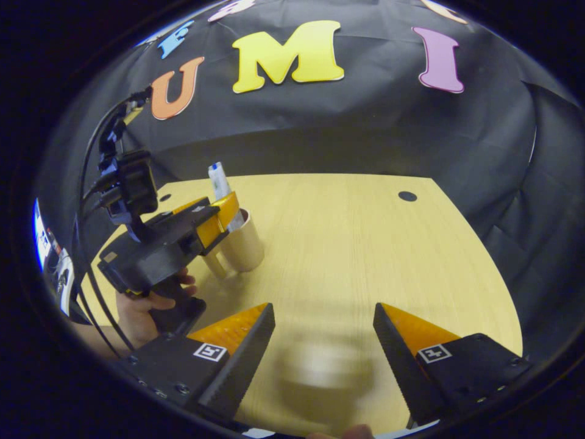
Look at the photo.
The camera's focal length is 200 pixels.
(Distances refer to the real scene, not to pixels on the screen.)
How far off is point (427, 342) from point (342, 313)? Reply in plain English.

Straight line: 199 mm.

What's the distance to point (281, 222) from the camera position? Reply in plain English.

Depth: 449 mm.

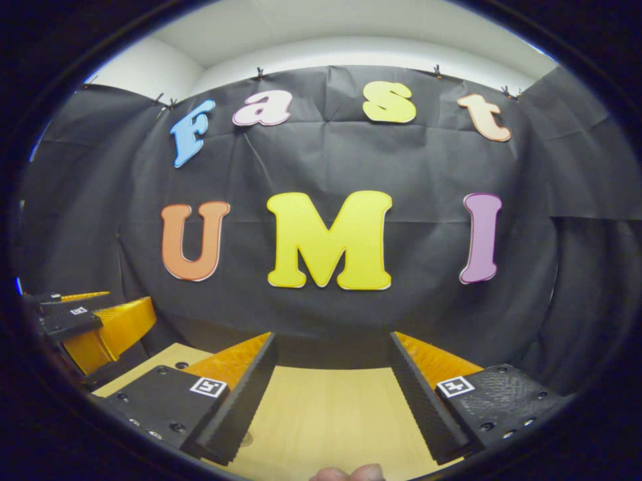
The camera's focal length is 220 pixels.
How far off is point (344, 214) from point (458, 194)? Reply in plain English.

Straight line: 369 mm.

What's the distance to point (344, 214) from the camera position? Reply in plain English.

Depth: 598 mm.

